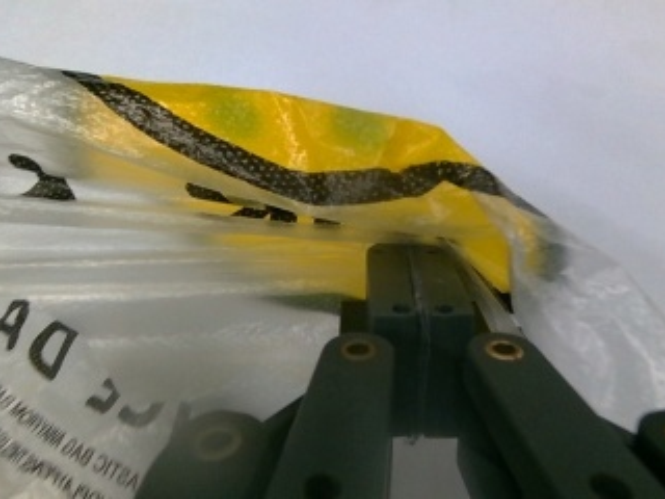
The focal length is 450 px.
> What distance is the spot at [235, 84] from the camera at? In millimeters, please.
201 mm
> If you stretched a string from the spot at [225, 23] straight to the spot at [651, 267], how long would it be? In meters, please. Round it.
0.22 m
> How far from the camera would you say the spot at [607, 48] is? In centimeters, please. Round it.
17 cm
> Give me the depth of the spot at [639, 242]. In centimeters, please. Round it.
12 cm
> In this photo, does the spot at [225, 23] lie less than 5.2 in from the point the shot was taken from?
no
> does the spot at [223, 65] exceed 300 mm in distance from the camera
no
